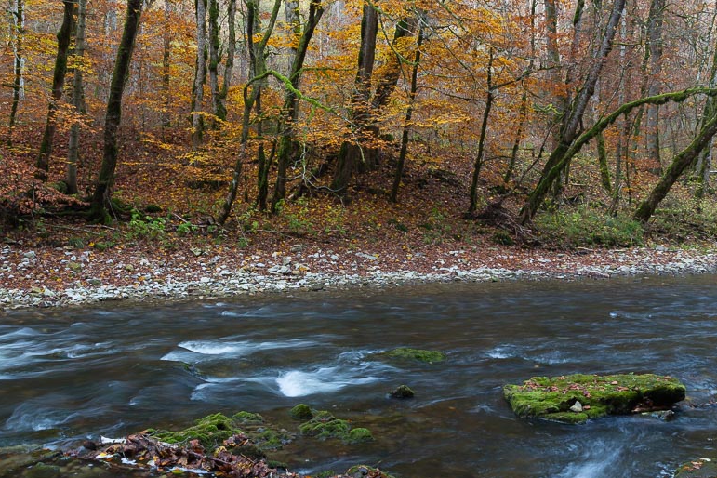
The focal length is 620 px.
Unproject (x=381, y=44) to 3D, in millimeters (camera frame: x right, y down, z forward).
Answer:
(648, -5542, 17341)

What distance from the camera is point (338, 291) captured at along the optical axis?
11534mm

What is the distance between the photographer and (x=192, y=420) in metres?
5.51

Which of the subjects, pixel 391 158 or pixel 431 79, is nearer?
pixel 431 79

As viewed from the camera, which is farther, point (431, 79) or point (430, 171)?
point (430, 171)

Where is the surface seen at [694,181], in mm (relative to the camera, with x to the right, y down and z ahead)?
(13226, -2297, 25006)

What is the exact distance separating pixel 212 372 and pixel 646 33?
63.4 feet

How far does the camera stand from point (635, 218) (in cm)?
1861

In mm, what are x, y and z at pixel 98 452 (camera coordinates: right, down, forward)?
(-1976, 1611, 4677)

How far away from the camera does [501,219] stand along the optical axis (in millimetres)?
16872

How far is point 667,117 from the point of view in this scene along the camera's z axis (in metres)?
24.8

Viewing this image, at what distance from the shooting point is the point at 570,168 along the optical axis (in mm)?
24015

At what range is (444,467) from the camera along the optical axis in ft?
15.6

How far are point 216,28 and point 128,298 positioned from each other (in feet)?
34.9

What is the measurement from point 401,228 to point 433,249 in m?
1.20

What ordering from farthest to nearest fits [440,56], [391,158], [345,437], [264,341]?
[391,158] > [440,56] > [264,341] > [345,437]

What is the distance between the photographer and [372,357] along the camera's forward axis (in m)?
7.67

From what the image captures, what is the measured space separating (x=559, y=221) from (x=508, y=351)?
35.3 feet

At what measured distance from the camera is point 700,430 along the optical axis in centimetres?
556

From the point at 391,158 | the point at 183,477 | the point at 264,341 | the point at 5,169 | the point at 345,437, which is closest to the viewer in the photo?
the point at 183,477

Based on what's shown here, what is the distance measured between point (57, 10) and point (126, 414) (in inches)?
582

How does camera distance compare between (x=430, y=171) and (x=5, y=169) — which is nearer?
(x=5, y=169)

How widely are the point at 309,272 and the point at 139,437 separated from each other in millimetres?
7680
